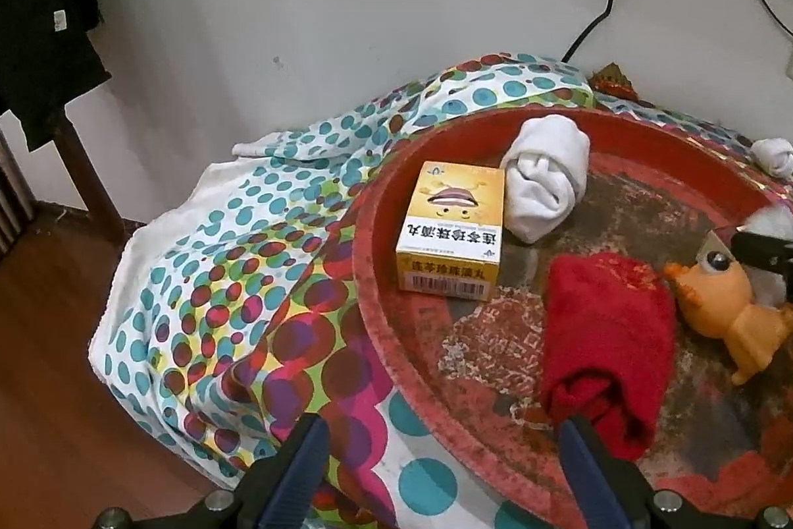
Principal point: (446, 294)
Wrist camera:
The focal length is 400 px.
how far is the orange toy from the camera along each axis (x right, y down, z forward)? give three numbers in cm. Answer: (13.6, -0.8, 17.0)
